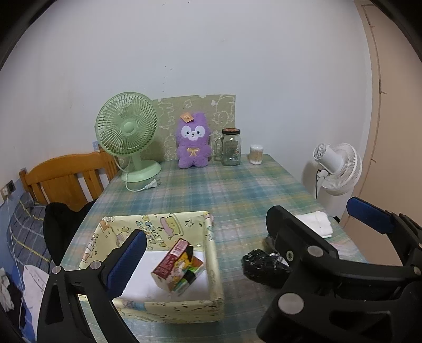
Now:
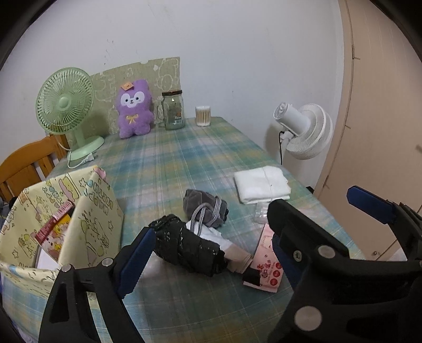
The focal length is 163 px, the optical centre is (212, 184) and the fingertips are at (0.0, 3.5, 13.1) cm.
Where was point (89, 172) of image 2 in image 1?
[199, 216]
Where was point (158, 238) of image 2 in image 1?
[256, 267]
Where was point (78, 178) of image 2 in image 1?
[186, 219]
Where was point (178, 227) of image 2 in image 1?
[272, 259]
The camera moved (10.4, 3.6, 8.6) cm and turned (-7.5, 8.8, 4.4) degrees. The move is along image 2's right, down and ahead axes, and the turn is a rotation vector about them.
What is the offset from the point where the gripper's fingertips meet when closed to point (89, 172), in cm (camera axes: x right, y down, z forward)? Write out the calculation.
Match in image 1: (199, 216)
Lens distortion: too large to triangulate
Depth by eye ≈ 16.9 cm
Right of the camera ≈ -16.3 cm
Down from the camera ≈ -1.6 cm
Offset = (right, down, depth) − fingertips = (-16.3, -1.6, 16.9) − (0.0, 3.5, 13.1) = (-16.3, -5.1, 3.8) cm
Between the fingers? no
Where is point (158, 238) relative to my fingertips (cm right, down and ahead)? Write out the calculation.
Match in image 1: (256, 267)
Lens distortion: too large to triangulate
Depth by eye ≈ 17.3 cm
Right of the camera ≈ -6.2 cm
Down from the camera ≈ 6.2 cm
Offset = (right, down, depth) − fingertips = (-6.2, 6.2, 17.3) − (0.0, 3.5, 13.1) = (-6.2, 2.7, 4.2) cm
Between the fingers? no
